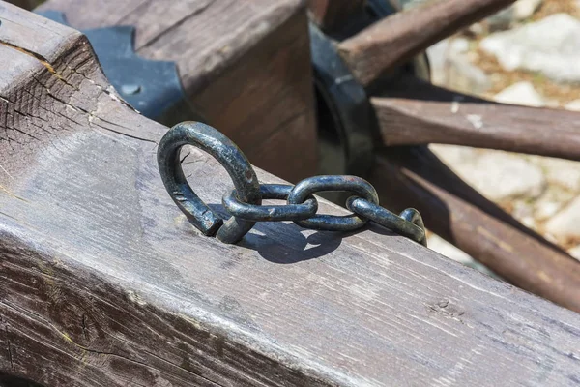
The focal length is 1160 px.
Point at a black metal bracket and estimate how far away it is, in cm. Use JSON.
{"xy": [134, 73], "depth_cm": 95.6}
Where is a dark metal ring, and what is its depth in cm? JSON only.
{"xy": [186, 192], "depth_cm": 68.6}
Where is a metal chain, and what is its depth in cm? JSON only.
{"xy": [258, 192], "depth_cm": 66.0}
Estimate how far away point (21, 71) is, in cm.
74.8
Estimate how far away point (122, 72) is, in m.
0.955
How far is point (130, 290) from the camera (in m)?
0.660
